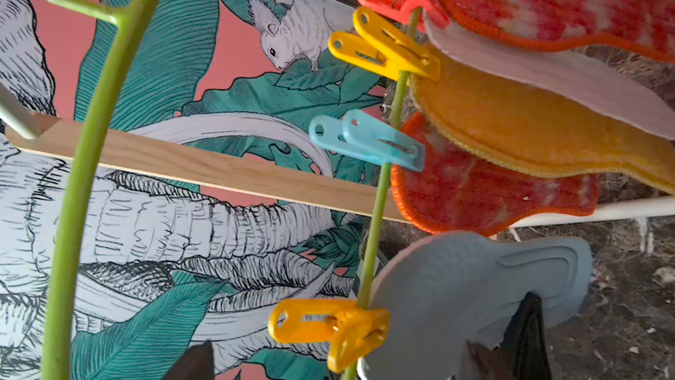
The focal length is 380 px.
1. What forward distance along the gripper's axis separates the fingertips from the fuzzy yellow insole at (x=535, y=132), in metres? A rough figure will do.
0.12
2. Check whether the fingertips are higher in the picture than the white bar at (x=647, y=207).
No
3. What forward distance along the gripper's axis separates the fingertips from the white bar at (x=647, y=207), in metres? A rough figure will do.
0.17
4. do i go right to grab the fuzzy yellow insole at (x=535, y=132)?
Yes
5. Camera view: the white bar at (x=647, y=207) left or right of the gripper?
right
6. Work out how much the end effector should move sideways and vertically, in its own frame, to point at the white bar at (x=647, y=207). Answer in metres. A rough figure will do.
right by 0.23, down by 0.08
